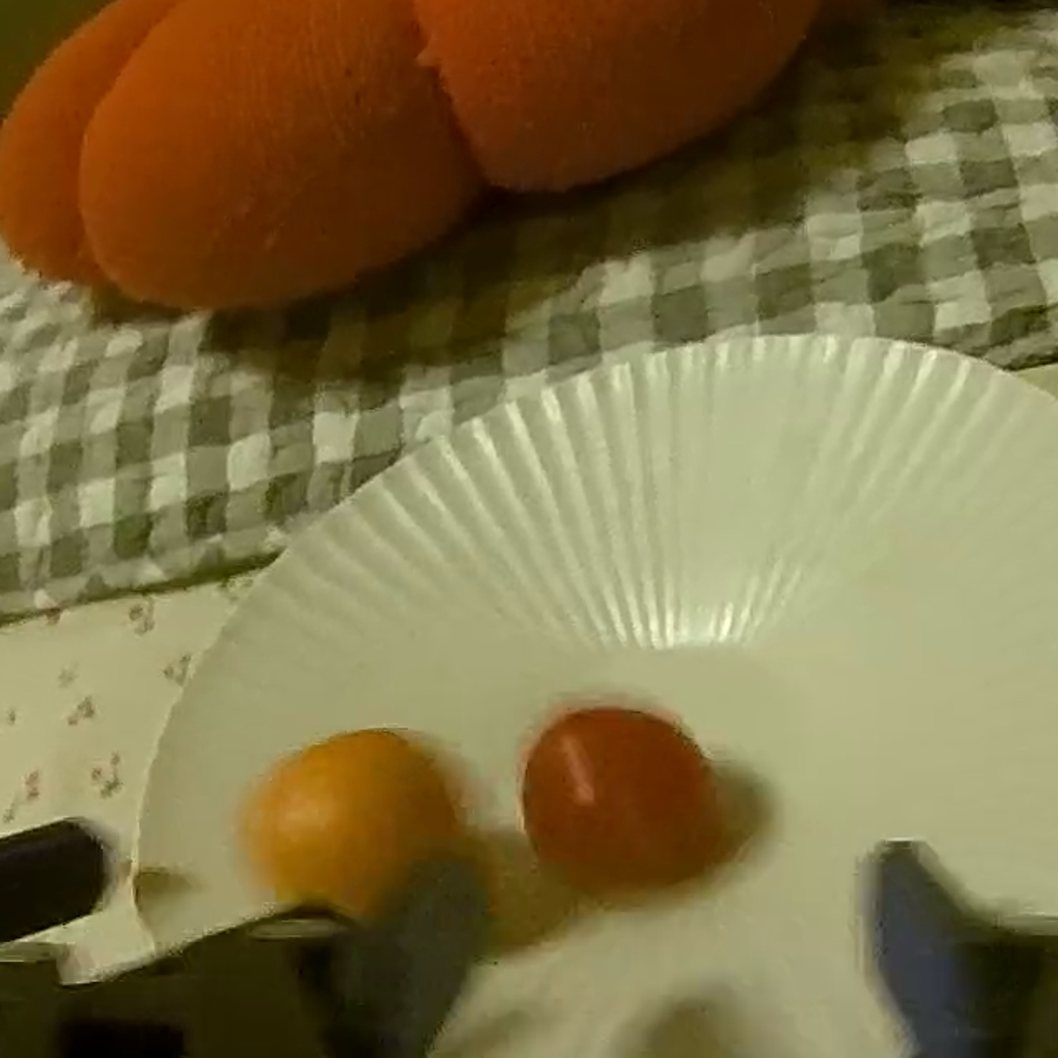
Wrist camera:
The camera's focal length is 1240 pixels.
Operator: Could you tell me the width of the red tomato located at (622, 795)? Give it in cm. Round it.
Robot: 4 cm.
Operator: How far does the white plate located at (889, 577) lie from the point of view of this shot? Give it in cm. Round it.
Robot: 26 cm.
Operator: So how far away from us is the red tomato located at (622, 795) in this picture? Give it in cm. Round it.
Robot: 22 cm.
